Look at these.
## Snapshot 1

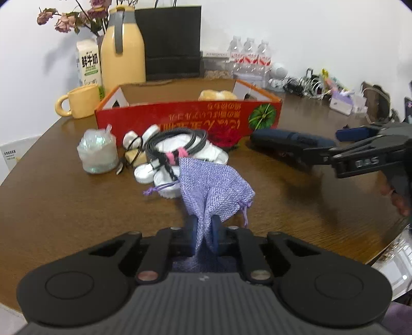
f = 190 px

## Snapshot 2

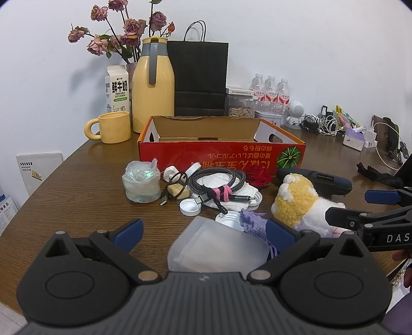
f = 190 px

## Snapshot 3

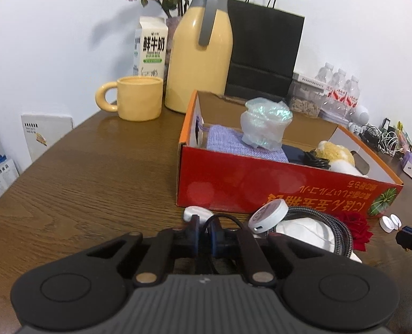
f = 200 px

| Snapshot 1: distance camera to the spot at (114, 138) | 24.3 cm |
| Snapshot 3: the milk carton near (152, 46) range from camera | 42.8 cm |
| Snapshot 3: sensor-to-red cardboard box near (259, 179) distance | 17.5 cm |
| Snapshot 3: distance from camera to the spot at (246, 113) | 22.1 cm |
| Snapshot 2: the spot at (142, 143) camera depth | 30.1 cm |
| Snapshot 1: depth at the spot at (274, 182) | 24.6 cm |
